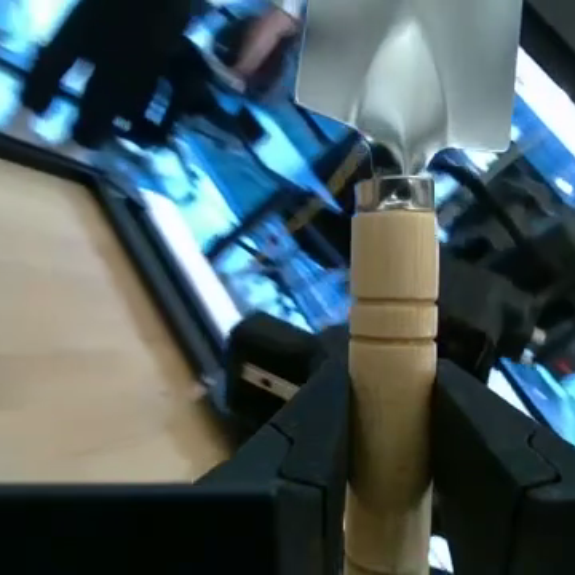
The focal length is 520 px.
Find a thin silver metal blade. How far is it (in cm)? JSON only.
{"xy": [408, 61], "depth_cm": 9.8}
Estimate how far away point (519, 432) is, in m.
0.072
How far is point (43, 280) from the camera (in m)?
0.480
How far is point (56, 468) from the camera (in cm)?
36.7
